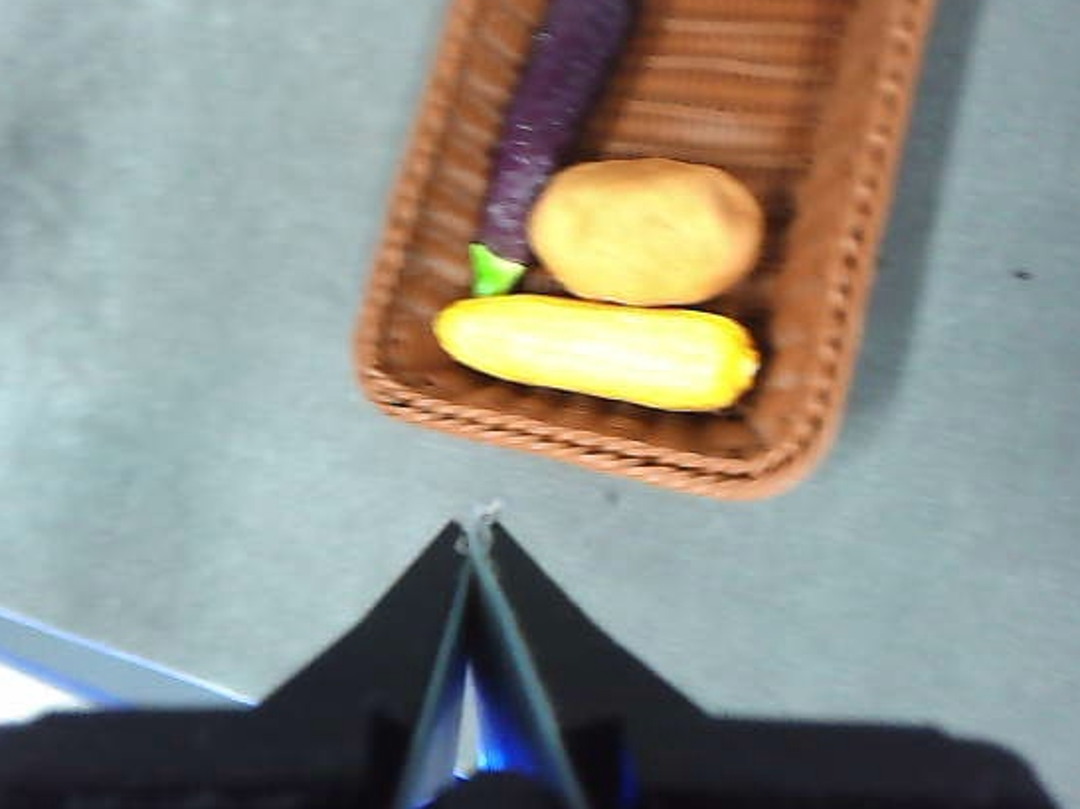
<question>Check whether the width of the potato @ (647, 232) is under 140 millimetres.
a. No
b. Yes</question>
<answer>b</answer>
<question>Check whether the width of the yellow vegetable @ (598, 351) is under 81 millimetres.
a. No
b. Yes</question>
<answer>b</answer>
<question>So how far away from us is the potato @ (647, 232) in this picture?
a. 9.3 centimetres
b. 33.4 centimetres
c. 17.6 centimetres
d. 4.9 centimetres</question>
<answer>b</answer>
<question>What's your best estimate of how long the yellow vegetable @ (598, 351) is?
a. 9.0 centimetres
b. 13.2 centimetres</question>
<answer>b</answer>
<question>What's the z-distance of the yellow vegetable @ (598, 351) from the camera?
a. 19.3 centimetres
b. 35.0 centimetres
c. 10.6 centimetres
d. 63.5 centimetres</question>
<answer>b</answer>
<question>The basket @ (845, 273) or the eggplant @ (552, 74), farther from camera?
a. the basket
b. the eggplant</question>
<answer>b</answer>
